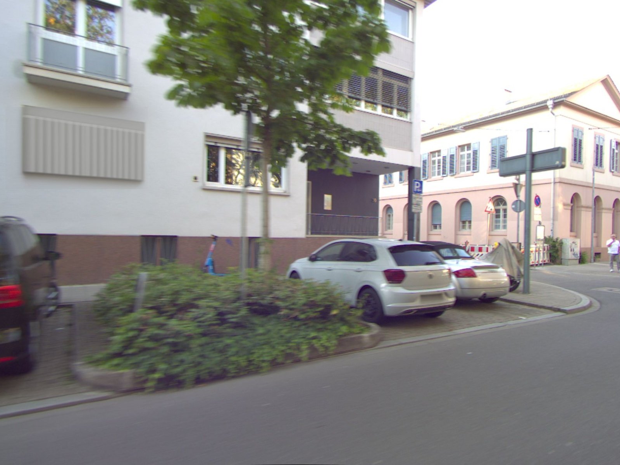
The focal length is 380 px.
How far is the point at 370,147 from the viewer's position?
6.82 meters

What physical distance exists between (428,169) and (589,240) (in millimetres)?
11003

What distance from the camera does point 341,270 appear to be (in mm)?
7118

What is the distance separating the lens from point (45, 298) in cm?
662

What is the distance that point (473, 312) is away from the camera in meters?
7.65

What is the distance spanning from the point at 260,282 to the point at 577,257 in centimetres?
2349

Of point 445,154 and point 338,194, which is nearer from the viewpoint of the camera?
point 338,194

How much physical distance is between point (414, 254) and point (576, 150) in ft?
71.8

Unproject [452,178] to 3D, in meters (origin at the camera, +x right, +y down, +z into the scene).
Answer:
(10.04, -3.68, 27.12)

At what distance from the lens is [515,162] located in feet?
34.7

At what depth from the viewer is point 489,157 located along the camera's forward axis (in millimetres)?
24971

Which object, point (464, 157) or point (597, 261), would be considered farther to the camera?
point (464, 157)

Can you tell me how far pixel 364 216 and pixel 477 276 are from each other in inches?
371

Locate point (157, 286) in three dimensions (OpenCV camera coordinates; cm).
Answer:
(-200, 68, 494)

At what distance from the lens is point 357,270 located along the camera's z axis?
22.3 feet

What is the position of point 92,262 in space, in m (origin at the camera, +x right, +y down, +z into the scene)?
(-5.39, 0.71, 9.34)

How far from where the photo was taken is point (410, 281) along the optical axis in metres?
6.32

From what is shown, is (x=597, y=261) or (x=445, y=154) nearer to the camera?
(x=597, y=261)

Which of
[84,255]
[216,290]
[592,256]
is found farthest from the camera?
[592,256]

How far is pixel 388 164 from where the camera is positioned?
615 inches

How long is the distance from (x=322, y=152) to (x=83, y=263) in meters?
6.51

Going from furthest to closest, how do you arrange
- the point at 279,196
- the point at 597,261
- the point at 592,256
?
the point at 592,256
the point at 597,261
the point at 279,196

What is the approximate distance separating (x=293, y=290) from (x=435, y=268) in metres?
2.67
